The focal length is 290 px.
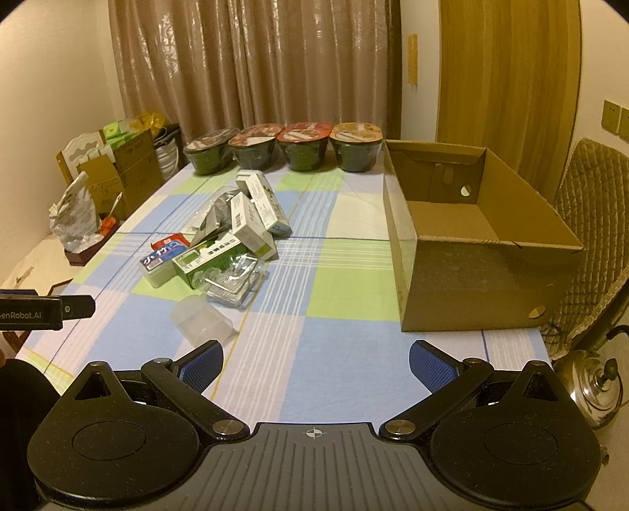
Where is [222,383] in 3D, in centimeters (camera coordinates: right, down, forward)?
(-9.8, 12.0, 29.3)

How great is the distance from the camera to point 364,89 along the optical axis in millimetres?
1356

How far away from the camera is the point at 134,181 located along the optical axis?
1.202m

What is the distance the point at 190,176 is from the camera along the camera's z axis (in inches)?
29.78

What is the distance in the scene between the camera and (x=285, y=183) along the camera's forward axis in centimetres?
66.2

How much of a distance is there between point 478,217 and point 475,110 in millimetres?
412

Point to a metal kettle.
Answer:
(590,387)

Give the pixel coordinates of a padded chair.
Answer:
[590,236]

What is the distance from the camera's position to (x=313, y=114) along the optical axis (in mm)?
1535

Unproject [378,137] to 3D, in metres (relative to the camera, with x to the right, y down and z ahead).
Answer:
(0.157, -0.323, 0.639)

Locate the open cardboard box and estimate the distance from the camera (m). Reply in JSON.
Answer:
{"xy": [472, 244], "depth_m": 0.240}

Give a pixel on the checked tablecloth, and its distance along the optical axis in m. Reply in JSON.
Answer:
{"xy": [338, 299], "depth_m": 0.380}

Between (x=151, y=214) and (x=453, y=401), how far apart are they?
2.318ft

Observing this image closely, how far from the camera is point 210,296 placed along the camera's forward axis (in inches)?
15.60

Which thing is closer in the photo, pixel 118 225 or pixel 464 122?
pixel 464 122

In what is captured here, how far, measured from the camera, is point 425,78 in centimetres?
77.2

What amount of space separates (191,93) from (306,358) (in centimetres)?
183.4

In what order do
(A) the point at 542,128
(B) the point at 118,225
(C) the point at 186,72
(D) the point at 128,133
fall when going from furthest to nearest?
(C) the point at 186,72 > (D) the point at 128,133 > (B) the point at 118,225 > (A) the point at 542,128

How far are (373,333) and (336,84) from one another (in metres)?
1.499

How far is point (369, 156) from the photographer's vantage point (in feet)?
2.133

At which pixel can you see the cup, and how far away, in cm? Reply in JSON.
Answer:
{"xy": [201, 320], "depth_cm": 34.4}

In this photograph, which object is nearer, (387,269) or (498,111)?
(387,269)
